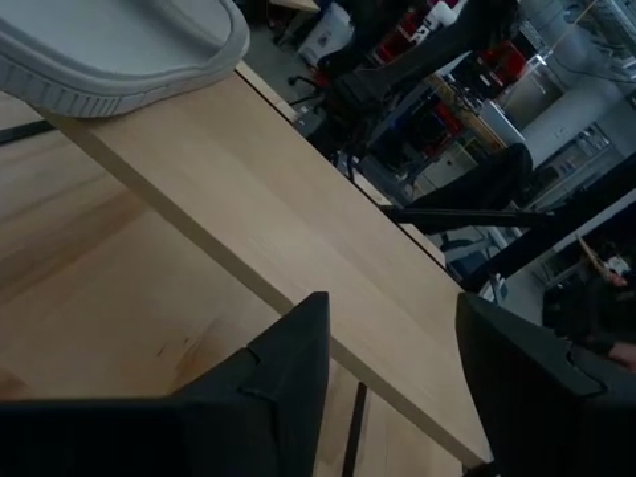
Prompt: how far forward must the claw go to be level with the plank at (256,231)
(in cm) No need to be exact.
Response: 13 centimeters

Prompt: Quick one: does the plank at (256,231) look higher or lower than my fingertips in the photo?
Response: Higher

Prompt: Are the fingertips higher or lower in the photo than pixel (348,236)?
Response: Lower

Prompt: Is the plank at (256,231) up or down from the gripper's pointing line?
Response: Down

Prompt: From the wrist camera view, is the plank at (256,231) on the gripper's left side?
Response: Yep

